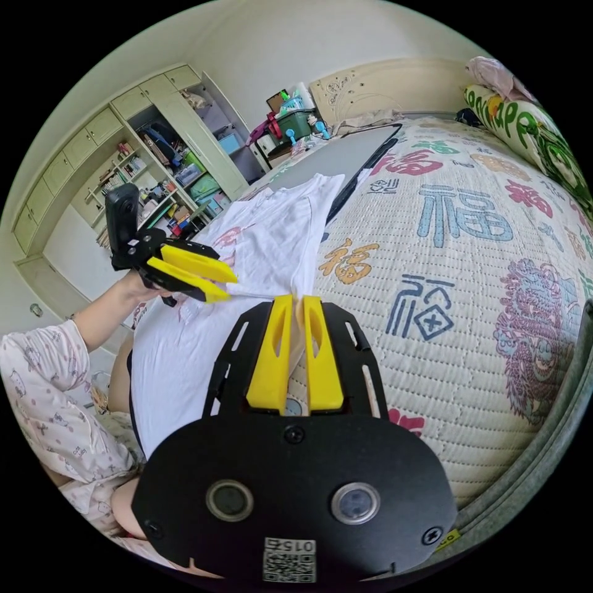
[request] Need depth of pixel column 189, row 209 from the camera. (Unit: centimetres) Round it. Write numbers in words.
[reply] Two hundred twenty centimetres
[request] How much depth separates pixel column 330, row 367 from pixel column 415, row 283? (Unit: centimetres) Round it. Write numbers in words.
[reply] Nine centimetres
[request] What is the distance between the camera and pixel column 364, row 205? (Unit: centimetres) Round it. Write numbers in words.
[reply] Twenty-seven centimetres
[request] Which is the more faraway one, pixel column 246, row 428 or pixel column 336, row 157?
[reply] Pixel column 336, row 157
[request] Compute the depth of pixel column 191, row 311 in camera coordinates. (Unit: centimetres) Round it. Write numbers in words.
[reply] Thirty-three centimetres
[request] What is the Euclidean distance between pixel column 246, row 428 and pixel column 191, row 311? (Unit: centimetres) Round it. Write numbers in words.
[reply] Thirty-five centimetres
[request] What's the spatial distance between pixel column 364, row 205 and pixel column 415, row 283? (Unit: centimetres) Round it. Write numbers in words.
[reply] Nineteen centimetres
